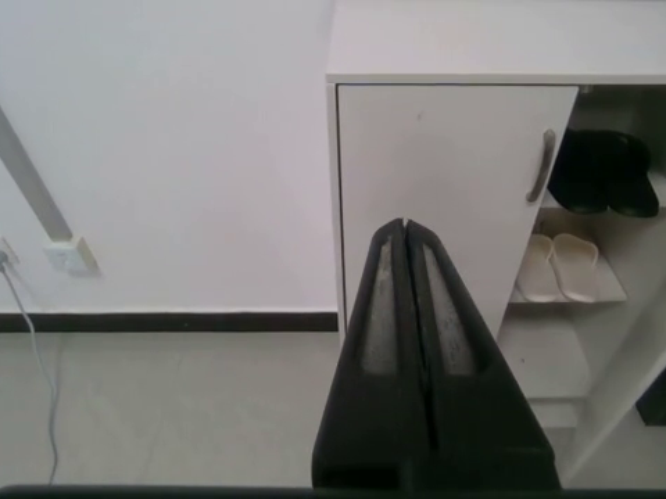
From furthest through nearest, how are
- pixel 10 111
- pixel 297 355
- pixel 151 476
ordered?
1. pixel 297 355
2. pixel 151 476
3. pixel 10 111

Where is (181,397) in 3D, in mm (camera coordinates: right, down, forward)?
(-377, 370, 1158)

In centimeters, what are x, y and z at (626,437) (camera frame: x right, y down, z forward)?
(71.2, 45.7, 103.8)

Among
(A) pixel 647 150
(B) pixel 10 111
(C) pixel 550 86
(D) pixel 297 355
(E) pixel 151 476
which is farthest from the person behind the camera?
(D) pixel 297 355

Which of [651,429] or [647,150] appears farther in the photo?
[651,429]

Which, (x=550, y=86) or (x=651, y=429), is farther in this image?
(x=651, y=429)

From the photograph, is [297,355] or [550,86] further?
[297,355]

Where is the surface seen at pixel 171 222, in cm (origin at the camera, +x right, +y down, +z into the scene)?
(-35.5, -5.9, 103.3)

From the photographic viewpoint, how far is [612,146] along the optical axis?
749mm

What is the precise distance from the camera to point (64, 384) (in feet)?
3.934

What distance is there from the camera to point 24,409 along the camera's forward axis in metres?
1.159

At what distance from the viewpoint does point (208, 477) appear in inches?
40.42

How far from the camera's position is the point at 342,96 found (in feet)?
1.612

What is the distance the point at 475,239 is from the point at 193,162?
58.0 cm

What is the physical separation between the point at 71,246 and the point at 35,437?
467 millimetres

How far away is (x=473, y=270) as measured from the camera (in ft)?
2.240

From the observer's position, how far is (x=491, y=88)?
486 mm

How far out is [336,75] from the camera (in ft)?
1.539

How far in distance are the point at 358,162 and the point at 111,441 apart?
951 mm

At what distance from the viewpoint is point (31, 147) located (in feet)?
3.018

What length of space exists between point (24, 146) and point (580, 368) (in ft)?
4.105

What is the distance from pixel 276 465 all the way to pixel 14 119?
87.7 cm

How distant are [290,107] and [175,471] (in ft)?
2.731
